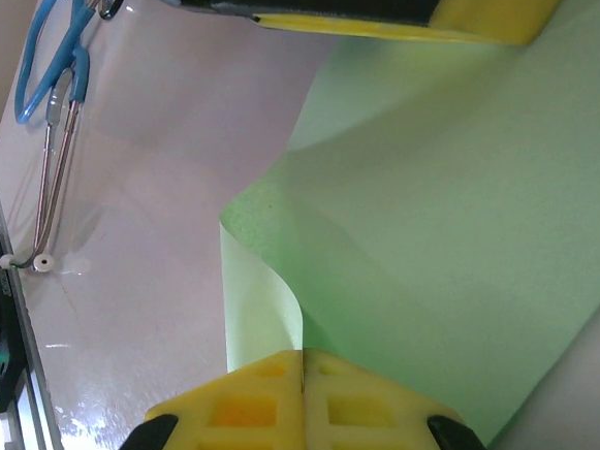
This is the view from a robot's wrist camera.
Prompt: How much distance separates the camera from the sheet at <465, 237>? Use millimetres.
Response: 93 millimetres

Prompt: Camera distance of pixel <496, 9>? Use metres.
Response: 0.07 metres

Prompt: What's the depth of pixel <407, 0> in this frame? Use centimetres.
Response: 7 centimetres

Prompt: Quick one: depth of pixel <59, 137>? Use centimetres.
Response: 32 centimetres

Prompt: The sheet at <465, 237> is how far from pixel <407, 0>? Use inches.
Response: 2 inches

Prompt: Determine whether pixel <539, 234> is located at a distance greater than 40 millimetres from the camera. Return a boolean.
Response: true

